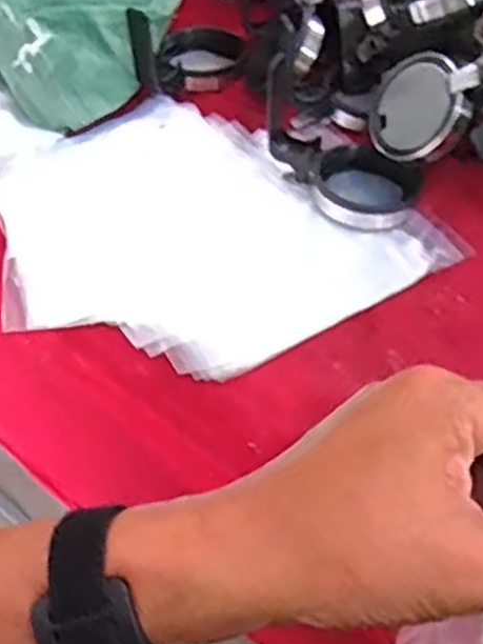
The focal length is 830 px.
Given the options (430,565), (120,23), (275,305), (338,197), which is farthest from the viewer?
(120,23)

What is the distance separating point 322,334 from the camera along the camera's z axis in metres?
0.499

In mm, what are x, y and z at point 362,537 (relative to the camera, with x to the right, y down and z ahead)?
(35, 63, 248)

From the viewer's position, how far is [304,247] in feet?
1.778

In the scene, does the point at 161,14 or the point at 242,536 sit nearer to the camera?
the point at 242,536

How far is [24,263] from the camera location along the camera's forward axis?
21.28 inches

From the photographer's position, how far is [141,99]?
64.0cm

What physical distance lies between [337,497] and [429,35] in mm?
431

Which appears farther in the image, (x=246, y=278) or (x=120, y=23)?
(x=120, y=23)

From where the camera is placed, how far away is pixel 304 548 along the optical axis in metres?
0.250

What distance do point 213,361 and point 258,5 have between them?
0.328 m

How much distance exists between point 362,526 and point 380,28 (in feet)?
1.606

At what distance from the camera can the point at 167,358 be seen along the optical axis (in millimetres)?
488

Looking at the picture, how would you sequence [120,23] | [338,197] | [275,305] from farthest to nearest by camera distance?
1. [120,23]
2. [338,197]
3. [275,305]

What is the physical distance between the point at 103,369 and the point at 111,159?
0.600 ft

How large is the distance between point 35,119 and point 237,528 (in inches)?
17.51

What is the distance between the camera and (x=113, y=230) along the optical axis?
55.1 cm

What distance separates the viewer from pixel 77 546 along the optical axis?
27.4cm

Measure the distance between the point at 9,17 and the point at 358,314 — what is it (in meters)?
0.312

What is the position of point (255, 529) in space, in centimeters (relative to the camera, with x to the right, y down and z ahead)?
(0.4, 6.4, 25.7)

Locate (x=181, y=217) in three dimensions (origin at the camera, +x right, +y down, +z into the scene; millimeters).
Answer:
(-41, -71, 558)

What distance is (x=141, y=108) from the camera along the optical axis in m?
0.636

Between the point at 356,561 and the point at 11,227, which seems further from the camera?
the point at 11,227
